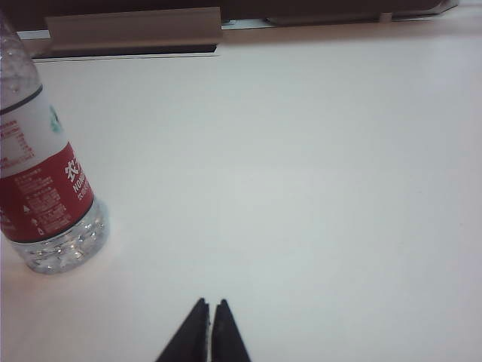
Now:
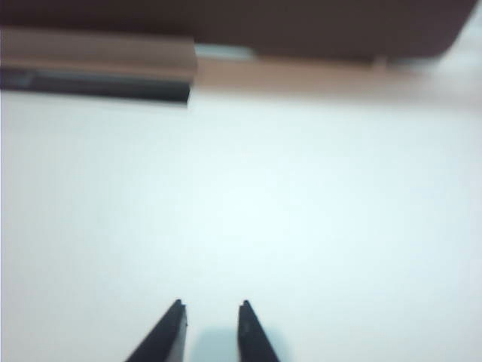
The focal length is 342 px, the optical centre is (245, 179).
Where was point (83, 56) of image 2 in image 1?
[126, 33]
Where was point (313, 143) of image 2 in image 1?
[329, 59]
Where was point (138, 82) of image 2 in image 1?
[172, 46]
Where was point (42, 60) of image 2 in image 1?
[92, 41]
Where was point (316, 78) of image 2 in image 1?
[329, 31]
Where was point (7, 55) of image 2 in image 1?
[64, 39]
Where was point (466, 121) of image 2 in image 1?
[473, 39]
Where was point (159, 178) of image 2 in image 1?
[188, 86]
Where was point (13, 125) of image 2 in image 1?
[64, 73]
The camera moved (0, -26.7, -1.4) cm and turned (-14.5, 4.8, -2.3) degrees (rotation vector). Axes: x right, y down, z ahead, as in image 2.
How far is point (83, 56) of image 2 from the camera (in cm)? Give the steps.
Match in image 1: (126, 33)
Lens distortion: small
Corrected for the turn = (126, 33) rotated by (14.5, -4.8, 2.3) degrees = (79, -100)
Parallax in y = -100 − 56 = -156 px
Pixels from centre = -100 − 179 = -279 px
Depth = (focal length × move down − pixels from centre × move ahead) ÷ parallax = (342 × (-26.7) − (-279) × (-1.4)) ÷ (-156) = (-9131.4 − 390.6) ÷ (-156) = -9522 ÷ (-156) = 61.0 cm
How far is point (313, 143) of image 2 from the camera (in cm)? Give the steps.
Match in image 1: (329, 59)
Lens distortion: small
Corrected for the turn = (329, 59) rotated by (14.5, -4.8, 2.3) degrees = (315, -43)
Parallax in y = -43 − 143 = -186 px
Pixels from centre = -43 − 179 = -222 px
Depth = (focal length × move down − pixels from centre × move ahead) ÷ parallax = (342 × (-26.7) − (-222) × (-1.4)) ÷ (-186) = (-9131.4 − 310.8) ÷ (-186) = -9442.2 ÷ (-186) = 50.8 cm
